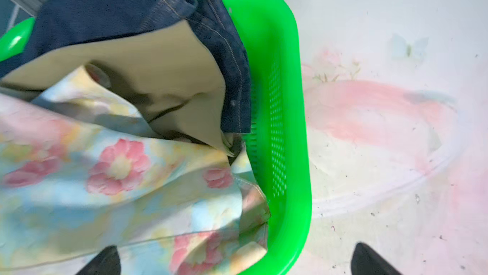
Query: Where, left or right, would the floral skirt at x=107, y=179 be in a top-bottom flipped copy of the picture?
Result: left
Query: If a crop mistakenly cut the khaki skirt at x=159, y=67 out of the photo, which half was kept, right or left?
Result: right
